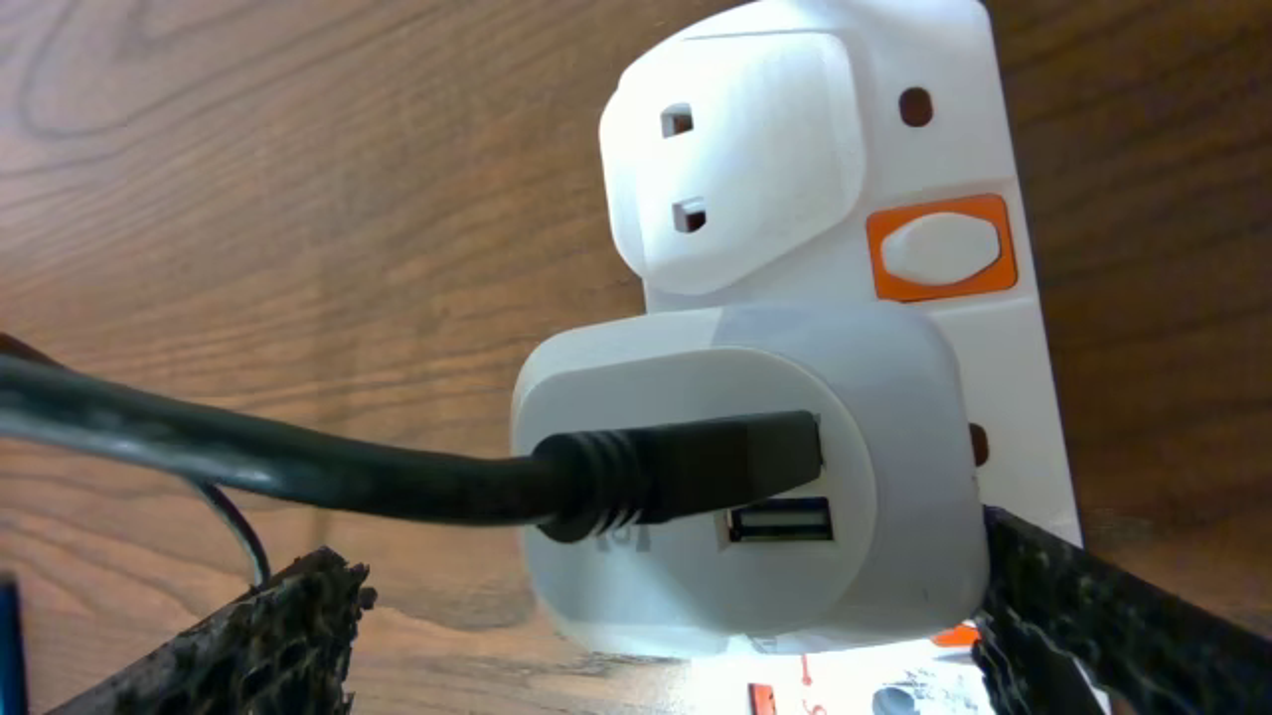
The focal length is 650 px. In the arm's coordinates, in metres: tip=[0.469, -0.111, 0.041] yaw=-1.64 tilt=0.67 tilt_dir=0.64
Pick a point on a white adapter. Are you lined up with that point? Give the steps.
White adapter: pixel (859, 572)
Where the gripper would land, going straight down: (628, 590)
Offset right in the image: about 0.033 m
Offset up in the image: about 0.007 m
Image right, in the arm's axes = (cos(yaw), sin(yaw)) = (cos(-1.64), sin(-1.64)) = (-0.069, -0.998)
Image up, in the arm's axes = (-sin(yaw), cos(yaw)) = (0.998, -0.069)
Move = offset right * image right + offset up * image up = 0.033 * (-0.069, -0.998) + 0.007 * (0.998, -0.069) = (0.005, -0.033) m
New position = tip + move = (0.469, -0.111) + (0.005, -0.033) = (0.474, -0.144) m
Length of the move = sqrt(0.005^2 + (-0.033)^2) = 0.033 m
Lined up (within 0.02 m)? 0.033 >= 0.02, so no
